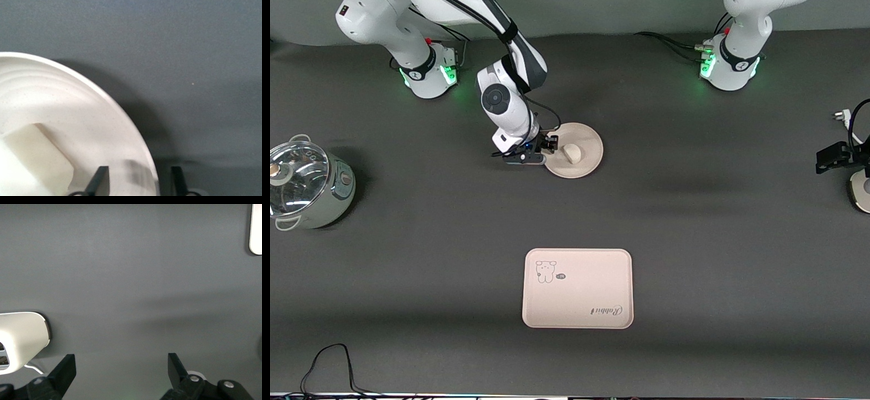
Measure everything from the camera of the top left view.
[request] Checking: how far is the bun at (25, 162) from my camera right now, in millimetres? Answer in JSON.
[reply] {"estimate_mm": 158}
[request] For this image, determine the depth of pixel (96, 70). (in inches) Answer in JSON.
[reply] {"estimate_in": 6.5}
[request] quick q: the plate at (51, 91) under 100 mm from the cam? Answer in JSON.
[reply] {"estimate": false}
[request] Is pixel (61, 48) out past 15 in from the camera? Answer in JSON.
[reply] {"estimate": false}
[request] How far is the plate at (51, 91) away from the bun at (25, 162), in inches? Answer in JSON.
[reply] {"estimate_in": 2.1}
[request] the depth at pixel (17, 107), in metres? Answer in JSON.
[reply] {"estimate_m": 0.185}
